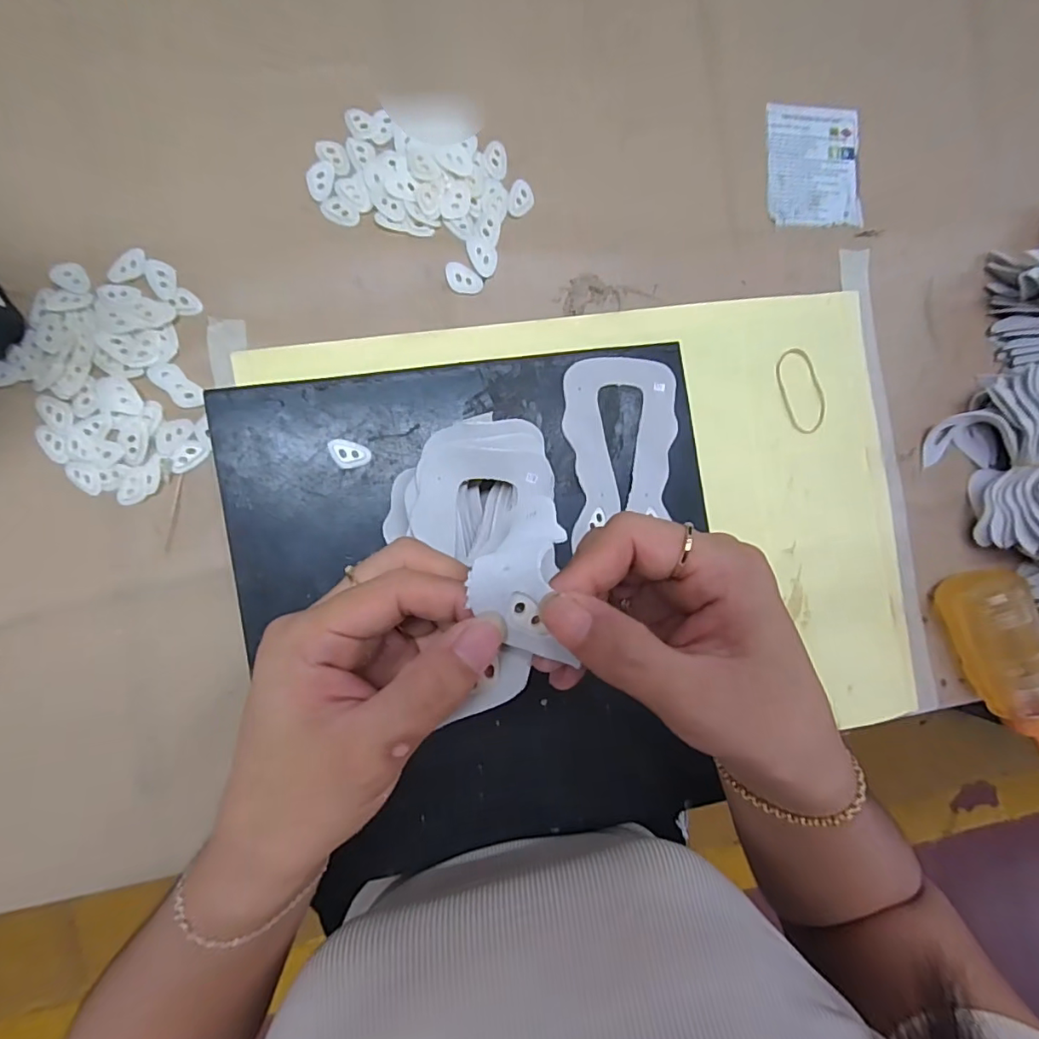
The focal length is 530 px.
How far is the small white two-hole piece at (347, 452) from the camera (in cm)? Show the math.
Edge pixels: (329, 454), (371, 454)
True size ≈ 2.6 cm
Size in pixels = 371 - 329 = 42 px
Depth = focal length * true size / size in pixels = 530 * 2.6 / 42 = 32.8 cm
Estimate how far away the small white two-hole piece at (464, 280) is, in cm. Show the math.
Edge pixels: (445, 279), (483, 279)
True size ≈ 2.5 cm
Size in pixels = 483 - 445 = 38 px
Depth = focal length * true size / size in pixels = 530 * 2.5 / 38 = 34.9 cm
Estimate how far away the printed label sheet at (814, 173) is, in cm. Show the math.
Edge pixels: (813, 107), (813, 228)
True size ≈ 8.9 cm
Size in pixels = 228 - 107 = 121 px
Depth = focal length * true size / size in pixels = 530 * 8.9 / 121 = 39.0 cm
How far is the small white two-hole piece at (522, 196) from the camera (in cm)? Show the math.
Edge pixels: (520, 179), (520, 217)
True size ≈ 2.6 cm
Size in pixels = 217 - 179 = 38 px
Depth = focal length * true size / size in pixels = 530 * 2.6 / 38 = 36.3 cm
